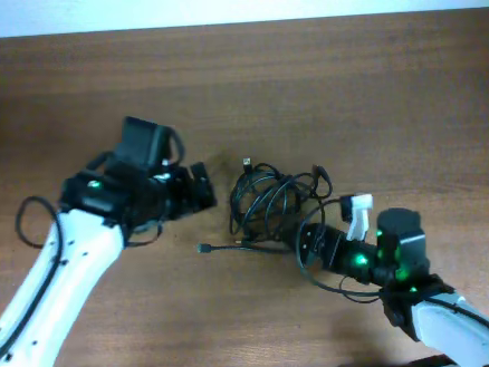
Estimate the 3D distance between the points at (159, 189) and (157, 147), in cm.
6.7
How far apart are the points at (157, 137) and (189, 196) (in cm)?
11.9
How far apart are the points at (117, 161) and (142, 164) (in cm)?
2.9
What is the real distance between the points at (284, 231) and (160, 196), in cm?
25.1
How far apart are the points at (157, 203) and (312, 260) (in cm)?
26.3
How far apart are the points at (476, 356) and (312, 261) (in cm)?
28.4
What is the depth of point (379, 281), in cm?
74.4
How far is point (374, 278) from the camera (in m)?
0.746
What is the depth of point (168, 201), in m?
0.665
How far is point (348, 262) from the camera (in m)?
0.768
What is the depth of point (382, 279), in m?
0.738
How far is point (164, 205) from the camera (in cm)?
65.7
